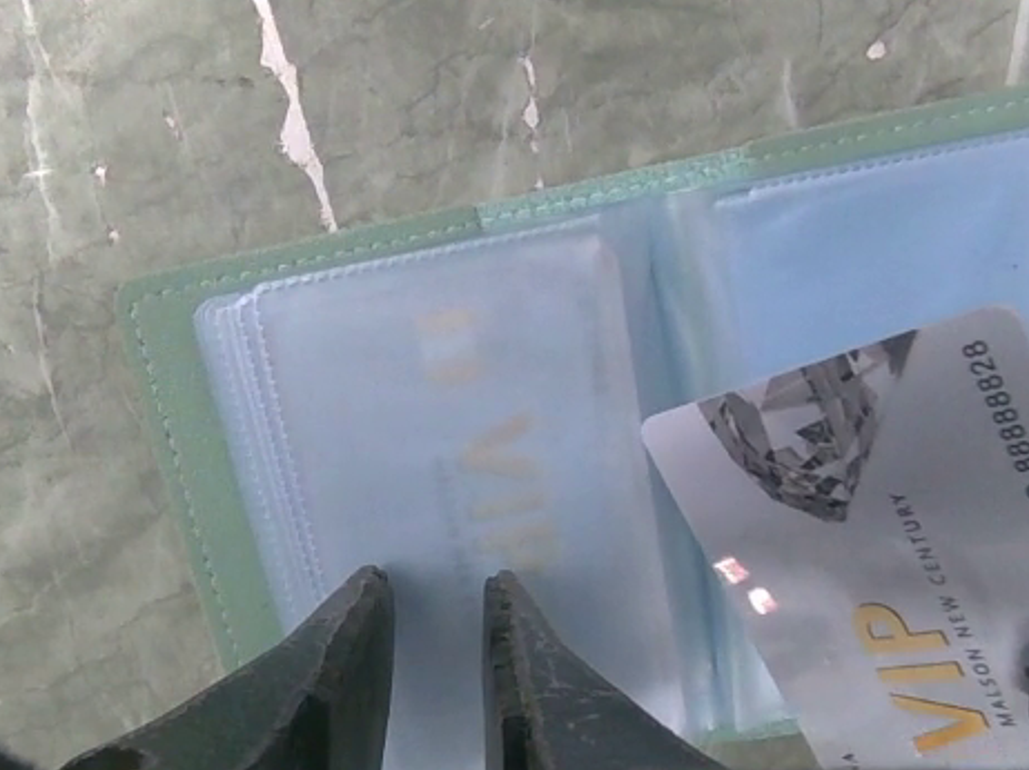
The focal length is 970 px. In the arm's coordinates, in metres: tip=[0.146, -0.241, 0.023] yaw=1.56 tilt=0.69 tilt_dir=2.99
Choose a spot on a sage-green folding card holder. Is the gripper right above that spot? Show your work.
Sage-green folding card holder: at (408, 370)
Spot straight below the gripper: (428, 560)
Error right in the picture ≈ -0.003 m
Error up in the picture ≈ 0.033 m
Picture right, in the arm's axes = (cos(yaw), sin(yaw)) = (cos(1.56), sin(1.56)) = (0.011, 1.000)
Picture up, in the arm's axes = (-sin(yaw), cos(yaw)) = (-1.000, 0.011)
Move = error right × picture right + error up × picture up = -0.003 × (0.011, 1.000) + 0.033 × (-1.000, 0.011) = (-0.033, -0.003) m
Goal = tip + move = (0.146, -0.241) + (-0.033, -0.003) = (0.113, -0.244) m
Length of the move = √((-0.033)² + (-0.003)²) = 0.033 m
Lined up (within 0.02 m)? 0.033 ≥ 0.02, so no
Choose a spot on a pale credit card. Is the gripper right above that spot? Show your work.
Pale credit card: at (880, 486)
Spot straight below the gripper: (428, 560)
Error right in the picture ≈ 0.056 m
Error up in the picture ≈ 0.022 m
Picture right, in the arm's axes = (cos(yaw), sin(yaw)) = (cos(1.56), sin(1.56)) = (0.011, 1.000)
Picture up, in the arm's axes = (-sin(yaw), cos(yaw)) = (-1.000, 0.011)
Move = error right × picture right + error up × picture up = 0.056 × (0.011, 1.000) + 0.022 × (-1.000, 0.011) = (-0.021, 0.056) m
Goal = tip + move = (0.146, -0.241) + (-0.021, 0.056) = (0.125, -0.185) m
Length of the move = √((-0.021)² + 0.056²) = 0.060 m
Lined up (within 0.02 m)? 0.060 ≥ 0.02, so no
